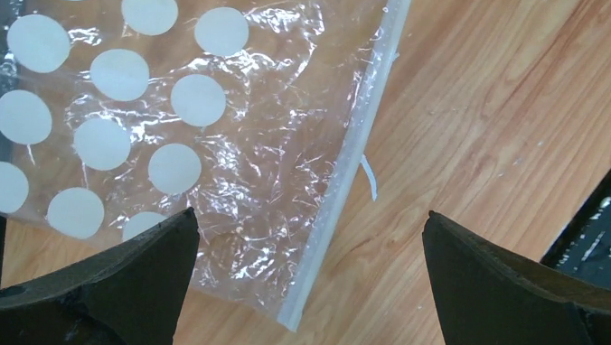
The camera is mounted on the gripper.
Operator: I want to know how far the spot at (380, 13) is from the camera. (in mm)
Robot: Roughly 235 mm from the viewpoint.
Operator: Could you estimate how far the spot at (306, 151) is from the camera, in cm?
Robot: It's about 24.0 cm away.
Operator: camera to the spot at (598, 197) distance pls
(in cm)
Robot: The depth is 21.7 cm.
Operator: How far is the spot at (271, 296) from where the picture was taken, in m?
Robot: Around 0.241 m.
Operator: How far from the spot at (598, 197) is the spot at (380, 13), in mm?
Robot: I'd say 166 mm.
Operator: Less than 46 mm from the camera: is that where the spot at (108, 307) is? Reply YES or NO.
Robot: NO.
